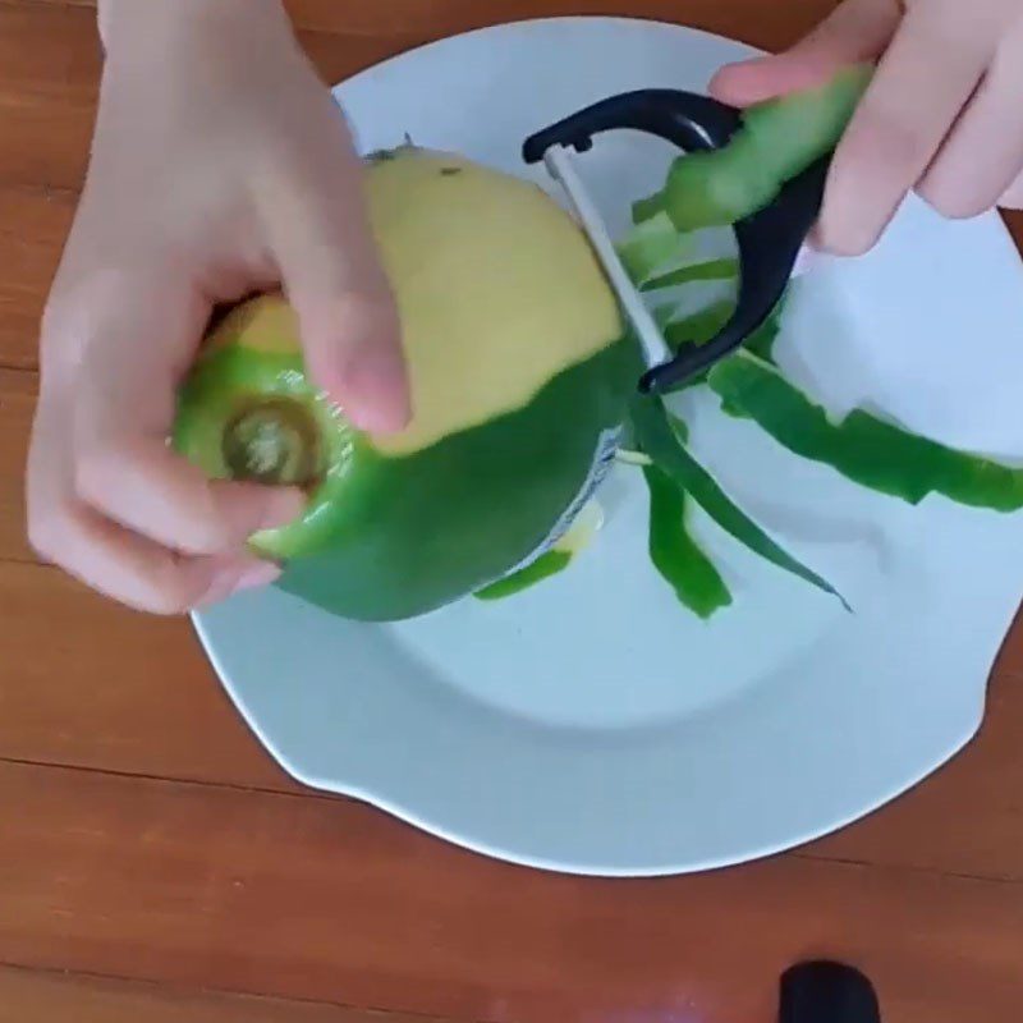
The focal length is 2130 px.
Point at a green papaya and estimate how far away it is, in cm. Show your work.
Location: (468, 390)
Endpoints: (280, 586), (572, 221)
Apparent span = sqrt((572 - 280)**2 + (586 - 221)**2) = 467 px
Real span ~ 10.5 cm
Distance from the camera = focal length * real span / apparent span = 2130 * 10.5 / 467 = 47.9 cm
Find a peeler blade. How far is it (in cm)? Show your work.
Location: (608, 256)
Endpoints: (551, 146), (664, 363)
Apparent span = sqrt((664 - 551)**2 + (363 - 146)**2) = 245 px
Real span ~ 5.9 cm
Distance from the camera = focal length * real span / apparent span = 2130 * 5.9 / 245 = 51.3 cm
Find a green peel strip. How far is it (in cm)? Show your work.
Location: (711, 492)
Endpoints: (632, 411), (847, 610)
Apparent span = sqrt((847 - 632)**2 + (610 - 411)**2) = 293 px
Real span ~ 7.6 cm
Distance from the camera = focal length * real span / apparent span = 2130 * 7.6 / 293 = 55.2 cm
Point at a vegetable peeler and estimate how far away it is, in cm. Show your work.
Location: (752, 234)
Endpoints: (604, 101), (760, 324)
Apparent span = sqrt((760 - 604)**2 + (324 - 101)**2) = 272 px
Real span ~ 6.6 cm
Distance from the camera = focal length * real span / apparent span = 2130 * 6.6 / 272 = 51.7 cm
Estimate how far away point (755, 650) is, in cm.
56.3
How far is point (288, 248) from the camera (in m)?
0.44
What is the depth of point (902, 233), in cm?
56.5
